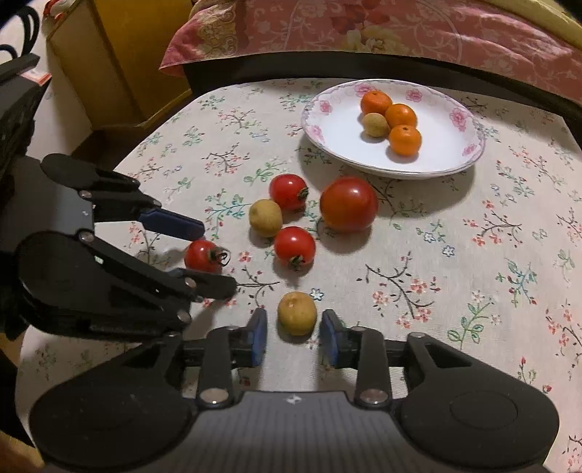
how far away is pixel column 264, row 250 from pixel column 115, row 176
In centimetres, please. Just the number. 12.7
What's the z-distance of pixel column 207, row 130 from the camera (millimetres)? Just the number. 317
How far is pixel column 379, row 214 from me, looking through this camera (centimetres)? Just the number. 20.6
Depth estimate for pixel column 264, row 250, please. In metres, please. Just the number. 0.206
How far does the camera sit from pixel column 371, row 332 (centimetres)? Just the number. 10.0
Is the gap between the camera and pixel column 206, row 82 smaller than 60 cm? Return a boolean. true
